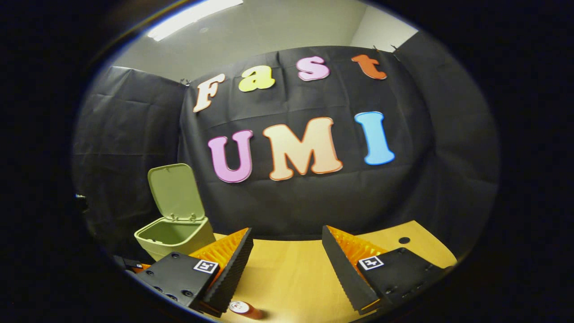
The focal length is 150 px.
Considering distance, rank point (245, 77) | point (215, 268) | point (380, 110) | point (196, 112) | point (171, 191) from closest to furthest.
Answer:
point (215, 268) < point (171, 191) < point (380, 110) < point (245, 77) < point (196, 112)

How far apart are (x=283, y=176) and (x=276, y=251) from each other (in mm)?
404

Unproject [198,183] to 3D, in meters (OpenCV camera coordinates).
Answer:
(-0.554, 0.056, 0.862)

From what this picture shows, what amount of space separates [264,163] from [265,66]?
75.8 centimetres

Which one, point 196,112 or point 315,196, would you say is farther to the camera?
point 196,112

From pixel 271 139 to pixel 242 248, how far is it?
68.2cm

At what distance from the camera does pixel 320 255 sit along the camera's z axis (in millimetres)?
493

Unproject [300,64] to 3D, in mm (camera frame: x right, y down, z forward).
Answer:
(117, -806, 690)

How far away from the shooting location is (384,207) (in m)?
0.592

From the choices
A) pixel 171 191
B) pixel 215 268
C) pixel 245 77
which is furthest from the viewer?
pixel 245 77

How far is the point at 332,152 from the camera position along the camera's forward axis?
65.2 centimetres

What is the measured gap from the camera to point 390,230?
0.518 m

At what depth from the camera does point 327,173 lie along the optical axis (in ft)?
2.167

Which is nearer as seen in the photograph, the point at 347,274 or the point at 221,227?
the point at 347,274

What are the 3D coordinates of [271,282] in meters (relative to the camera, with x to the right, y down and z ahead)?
(-0.035, 0.402, 0.361)

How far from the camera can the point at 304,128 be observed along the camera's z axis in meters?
0.687

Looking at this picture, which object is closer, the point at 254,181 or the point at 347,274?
the point at 347,274

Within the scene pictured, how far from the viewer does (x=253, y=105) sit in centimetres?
76.0

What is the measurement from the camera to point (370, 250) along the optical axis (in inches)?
3.38

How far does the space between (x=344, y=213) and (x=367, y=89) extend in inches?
30.12

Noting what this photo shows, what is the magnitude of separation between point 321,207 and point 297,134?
0.415 metres

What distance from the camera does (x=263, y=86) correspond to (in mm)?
742

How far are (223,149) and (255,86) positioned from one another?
493mm
